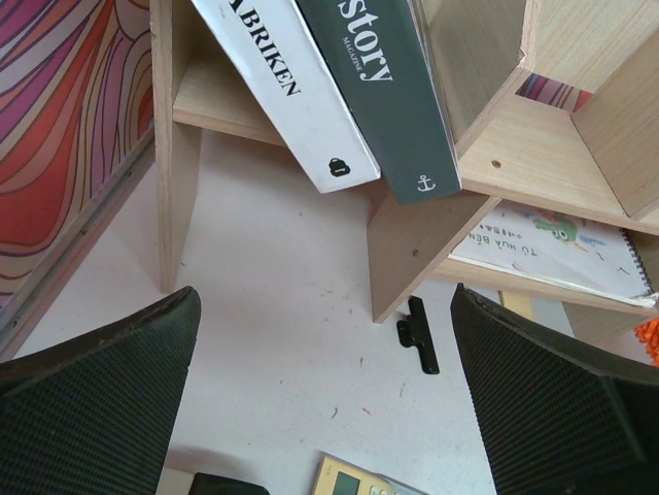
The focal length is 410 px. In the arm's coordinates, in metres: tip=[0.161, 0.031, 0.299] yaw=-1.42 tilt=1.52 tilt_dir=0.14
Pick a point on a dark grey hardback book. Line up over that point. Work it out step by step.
Dark grey hardback book: at (374, 45)
Where the gripper would land: (231, 448)
Error right in the picture ≈ 0.006 m
Error up in the picture ≈ 0.095 m
Picture right, in the arm's axes = (cos(yaw), sin(yaw)) = (cos(-1.42), sin(-1.42)) = (0.150, -0.989)
Picture up, in the arm's axes = (-sin(yaw), cos(yaw)) = (0.989, 0.150)
Move = error right × picture right + error up × picture up = 0.006 × (0.150, -0.989) + 0.095 × (0.989, 0.150) = (0.095, 0.008) m
Goal = tip + move = (0.161, 0.031) + (0.095, 0.008) = (0.256, 0.039) m
Length of the move = √(0.095² + 0.008²) = 0.095 m
Lined up before moving (within 0.02 m)? 0.095 ≥ 0.02, so no
